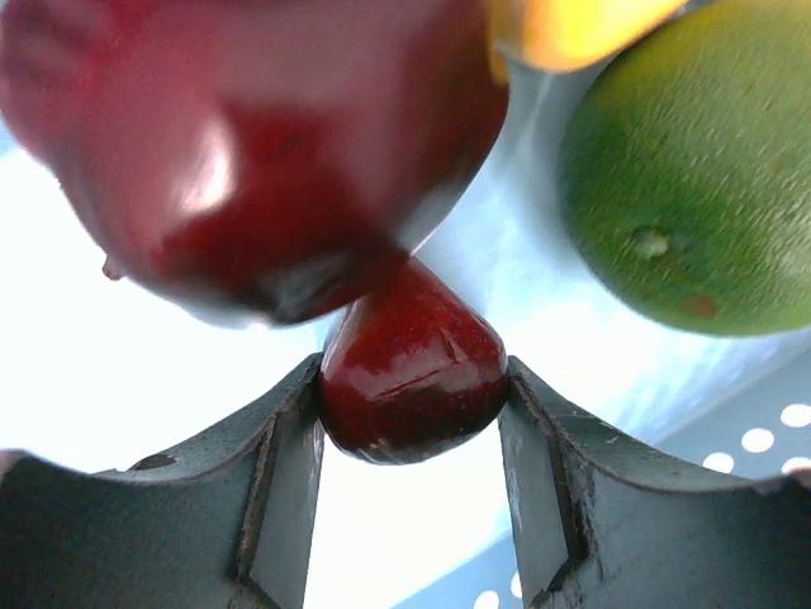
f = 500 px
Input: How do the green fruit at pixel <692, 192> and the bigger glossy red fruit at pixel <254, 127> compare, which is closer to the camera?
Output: The bigger glossy red fruit is nearer.
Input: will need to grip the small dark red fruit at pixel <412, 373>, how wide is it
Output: Approximately 4.6 centimetres.
